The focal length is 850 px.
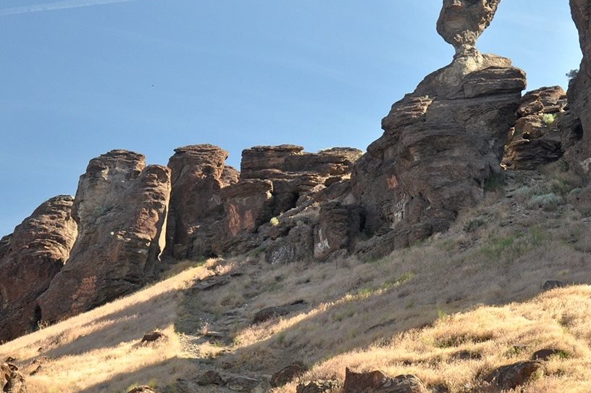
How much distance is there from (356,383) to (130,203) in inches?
1399

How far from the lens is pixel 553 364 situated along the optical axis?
728 inches

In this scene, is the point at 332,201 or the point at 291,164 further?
the point at 291,164

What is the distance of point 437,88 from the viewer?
5255 centimetres

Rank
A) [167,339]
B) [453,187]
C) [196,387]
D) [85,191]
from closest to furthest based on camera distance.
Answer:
[196,387] → [167,339] → [453,187] → [85,191]

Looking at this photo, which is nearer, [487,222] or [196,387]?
[196,387]

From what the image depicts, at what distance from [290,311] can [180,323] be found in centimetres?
507

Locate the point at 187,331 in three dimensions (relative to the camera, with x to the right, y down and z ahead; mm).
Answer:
(-4439, 5500, 34962)

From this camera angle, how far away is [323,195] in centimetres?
5343

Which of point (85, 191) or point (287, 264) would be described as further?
point (85, 191)

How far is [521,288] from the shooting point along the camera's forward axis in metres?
27.1

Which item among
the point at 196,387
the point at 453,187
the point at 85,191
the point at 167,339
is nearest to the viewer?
the point at 196,387

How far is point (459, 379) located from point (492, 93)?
109ft

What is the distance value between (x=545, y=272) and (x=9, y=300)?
33814 mm

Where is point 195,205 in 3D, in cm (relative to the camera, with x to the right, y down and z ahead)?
(-693, 62, 5881)

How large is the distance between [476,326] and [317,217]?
26870mm

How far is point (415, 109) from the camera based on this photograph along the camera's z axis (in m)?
49.8

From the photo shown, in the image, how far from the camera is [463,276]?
3103 cm

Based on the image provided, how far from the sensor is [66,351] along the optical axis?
3446 cm

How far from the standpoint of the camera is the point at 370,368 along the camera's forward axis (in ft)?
68.9

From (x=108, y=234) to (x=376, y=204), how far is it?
16.3 metres

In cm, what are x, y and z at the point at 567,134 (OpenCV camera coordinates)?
(1407, -321, 4450)

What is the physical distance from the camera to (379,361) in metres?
21.6
